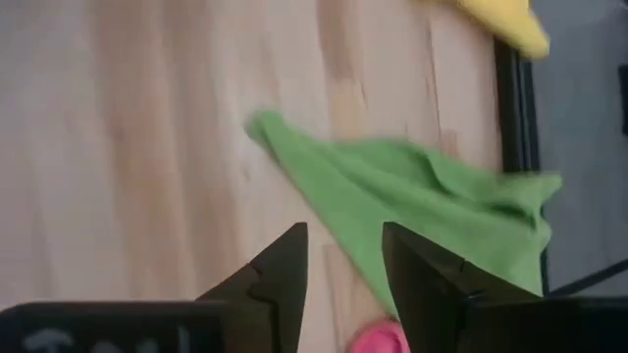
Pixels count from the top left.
Which way is the yellow towel @ column 506, row 15, left or right of the gripper jaws? -> right
Compute the lateral displacement of the green towel @ column 369, row 181 from the center of the fingertips. -> 0.038 m to the right, more or less.
After going 0.47 m forward, am I still short of the yellow towel @ column 506, row 15? -> no
Find the distance between the green towel @ column 369, row 181 and the camera. -> Approximately 0.289 m.
